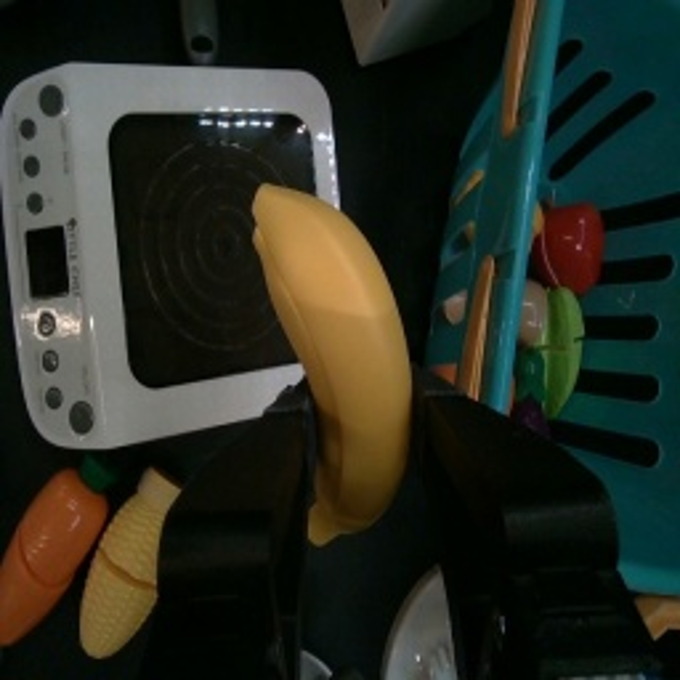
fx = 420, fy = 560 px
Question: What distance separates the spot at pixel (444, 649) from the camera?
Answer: Close to 29.0 centimetres.

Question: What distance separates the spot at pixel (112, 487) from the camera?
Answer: Close to 23.3 centimetres.

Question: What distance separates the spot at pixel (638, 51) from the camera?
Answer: Close to 25.8 centimetres.

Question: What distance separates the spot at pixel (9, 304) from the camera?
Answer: Close to 21.8 centimetres.

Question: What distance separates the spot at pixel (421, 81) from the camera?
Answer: Close to 31.3 centimetres.

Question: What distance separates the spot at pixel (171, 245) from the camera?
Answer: Close to 22.8 centimetres.

